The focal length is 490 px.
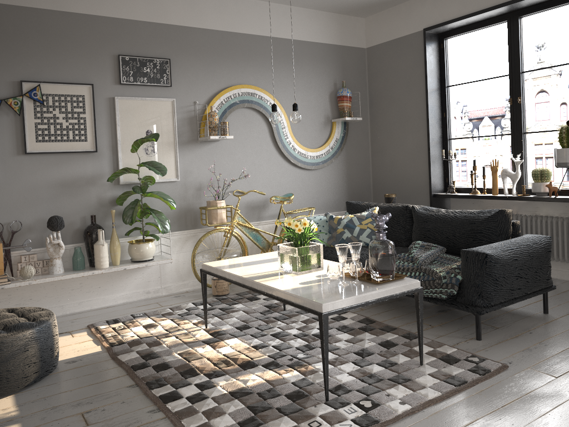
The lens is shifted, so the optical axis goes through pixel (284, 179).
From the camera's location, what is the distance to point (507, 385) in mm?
2563

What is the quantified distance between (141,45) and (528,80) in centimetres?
3742

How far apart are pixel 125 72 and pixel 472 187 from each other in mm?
3696

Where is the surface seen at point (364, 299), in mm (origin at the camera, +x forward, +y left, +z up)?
(2575, -421, -629)

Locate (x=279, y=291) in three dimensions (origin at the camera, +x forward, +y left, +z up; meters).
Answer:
(2.74, 0.03, -0.62)

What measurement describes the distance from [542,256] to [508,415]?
5.07ft

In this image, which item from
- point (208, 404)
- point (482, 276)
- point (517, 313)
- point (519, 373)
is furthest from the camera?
point (517, 313)

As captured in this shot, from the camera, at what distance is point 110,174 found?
14.7ft

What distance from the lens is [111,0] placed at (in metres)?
4.49

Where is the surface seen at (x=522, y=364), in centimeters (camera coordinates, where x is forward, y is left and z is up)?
(281, -136, -105)

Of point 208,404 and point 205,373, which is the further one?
point 205,373

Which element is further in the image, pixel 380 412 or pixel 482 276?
pixel 482 276

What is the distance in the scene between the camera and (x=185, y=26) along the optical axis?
489 centimetres

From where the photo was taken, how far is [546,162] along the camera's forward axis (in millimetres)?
35392

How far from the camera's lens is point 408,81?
5689mm

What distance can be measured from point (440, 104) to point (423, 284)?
2759 millimetres

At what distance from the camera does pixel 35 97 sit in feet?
13.5

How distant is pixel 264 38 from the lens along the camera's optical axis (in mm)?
5405

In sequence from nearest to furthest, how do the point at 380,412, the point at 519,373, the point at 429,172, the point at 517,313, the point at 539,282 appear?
the point at 380,412 < the point at 519,373 < the point at 539,282 < the point at 517,313 < the point at 429,172

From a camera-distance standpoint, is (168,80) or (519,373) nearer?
(519,373)

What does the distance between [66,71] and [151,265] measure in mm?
1855

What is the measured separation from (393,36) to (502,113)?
35.9 m

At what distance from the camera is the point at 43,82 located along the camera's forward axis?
4.15m
